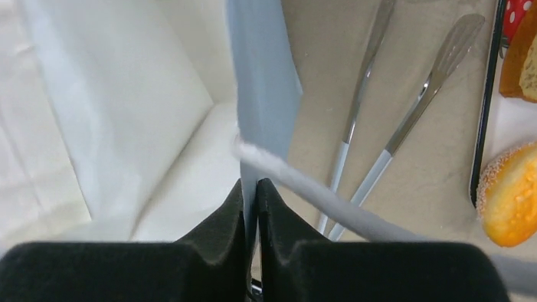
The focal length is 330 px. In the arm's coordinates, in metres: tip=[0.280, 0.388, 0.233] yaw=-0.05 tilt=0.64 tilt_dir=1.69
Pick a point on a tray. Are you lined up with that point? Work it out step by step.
Tray: at (488, 99)
Going straight down, the gripper lands at: (281, 109)
Gap right in the image: about 0.207 m
Gap up in the image: about 0.014 m
Image right, in the arm's axes = (cos(yaw), sin(yaw)) = (cos(-0.05), sin(-0.05)) = (0.999, -0.050)
Image up, in the arm's axes = (-sin(yaw), cos(yaw)) = (0.050, 0.999)
Move = gap right * image right + gap up * image up = 0.207 * (0.999, -0.050) + 0.014 * (0.050, 0.999) = (0.207, 0.004) m
New position = tip + move = (0.280, 0.388) + (0.207, 0.004) = (0.487, 0.392) m
Length of the move = sqrt(0.207^2 + 0.004^2) = 0.207 m
Lined up (within 0.02 m)? 0.207 >= 0.02, so no
